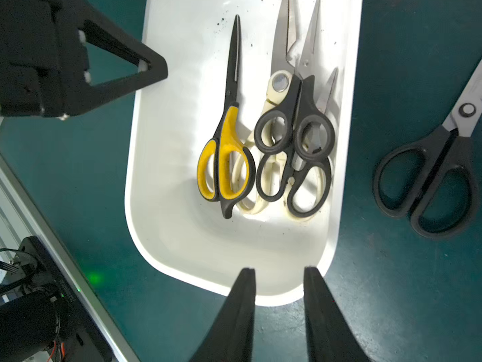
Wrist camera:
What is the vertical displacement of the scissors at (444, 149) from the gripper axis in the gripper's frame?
0.018 m up
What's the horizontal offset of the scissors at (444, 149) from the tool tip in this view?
0.131 m right
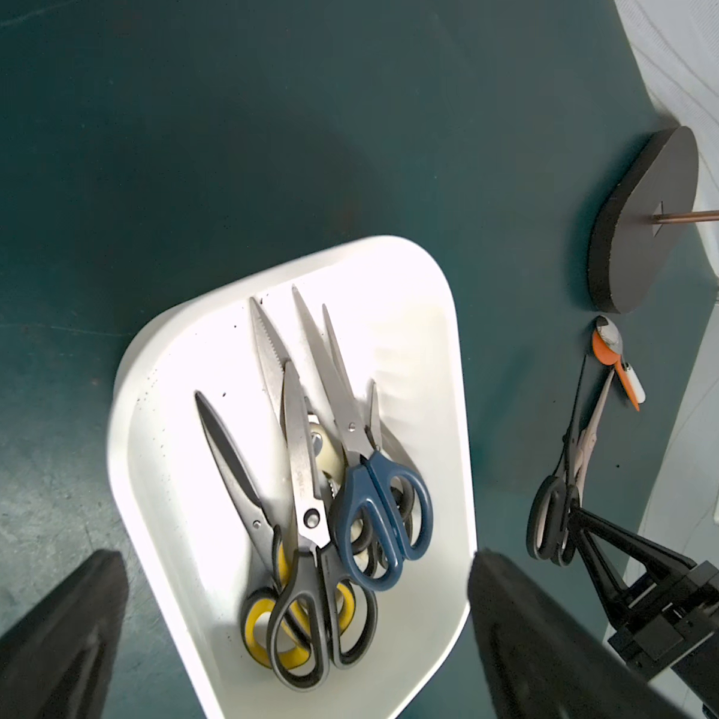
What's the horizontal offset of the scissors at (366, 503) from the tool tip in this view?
0.037 m right
